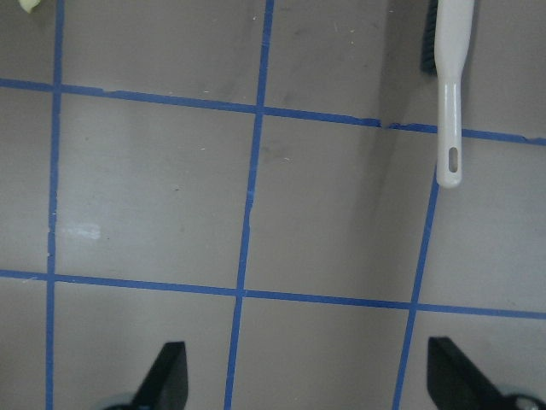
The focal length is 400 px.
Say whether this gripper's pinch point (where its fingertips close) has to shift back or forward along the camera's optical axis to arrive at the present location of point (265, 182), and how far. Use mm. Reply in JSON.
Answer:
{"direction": "forward", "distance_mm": 345}

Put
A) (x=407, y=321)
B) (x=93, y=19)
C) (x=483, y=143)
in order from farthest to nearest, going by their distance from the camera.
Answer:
(x=407, y=321), (x=483, y=143), (x=93, y=19)

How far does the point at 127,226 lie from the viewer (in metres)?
0.507

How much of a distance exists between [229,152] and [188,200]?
0.261 feet

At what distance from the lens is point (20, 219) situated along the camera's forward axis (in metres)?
0.499

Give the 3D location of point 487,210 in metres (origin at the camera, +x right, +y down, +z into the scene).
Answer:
(0.285, 0.005, 0.527)

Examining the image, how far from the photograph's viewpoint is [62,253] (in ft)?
1.669

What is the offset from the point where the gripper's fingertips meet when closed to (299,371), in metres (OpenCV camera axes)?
(0.023, 0.172, 0.393)

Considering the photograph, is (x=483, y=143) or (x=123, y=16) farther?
(x=483, y=143)

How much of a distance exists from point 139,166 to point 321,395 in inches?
15.79

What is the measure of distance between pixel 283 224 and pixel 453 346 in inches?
15.12

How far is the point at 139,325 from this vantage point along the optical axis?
0.530 m

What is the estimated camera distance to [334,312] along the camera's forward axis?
54.1cm

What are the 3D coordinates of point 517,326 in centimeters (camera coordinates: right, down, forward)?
(34.4, 17.0, 55.8)

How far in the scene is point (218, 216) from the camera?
1.675 ft

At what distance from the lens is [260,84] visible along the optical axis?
48.5 cm

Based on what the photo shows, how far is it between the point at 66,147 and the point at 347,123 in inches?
13.78

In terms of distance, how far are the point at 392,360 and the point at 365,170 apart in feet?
0.894

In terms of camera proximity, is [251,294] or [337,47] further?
[251,294]

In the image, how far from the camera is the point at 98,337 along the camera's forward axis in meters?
0.531

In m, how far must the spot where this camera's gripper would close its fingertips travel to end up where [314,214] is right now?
0.361

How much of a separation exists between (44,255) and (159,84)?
26.4cm

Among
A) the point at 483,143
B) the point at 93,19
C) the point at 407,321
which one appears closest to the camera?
the point at 93,19

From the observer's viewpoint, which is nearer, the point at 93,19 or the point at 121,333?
the point at 93,19

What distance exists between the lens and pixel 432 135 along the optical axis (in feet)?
1.661

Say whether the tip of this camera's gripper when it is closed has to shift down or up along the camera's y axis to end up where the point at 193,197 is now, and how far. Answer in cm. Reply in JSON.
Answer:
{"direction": "up", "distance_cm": 6.9}

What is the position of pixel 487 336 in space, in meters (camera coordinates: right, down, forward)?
(0.302, 0.185, 0.559)
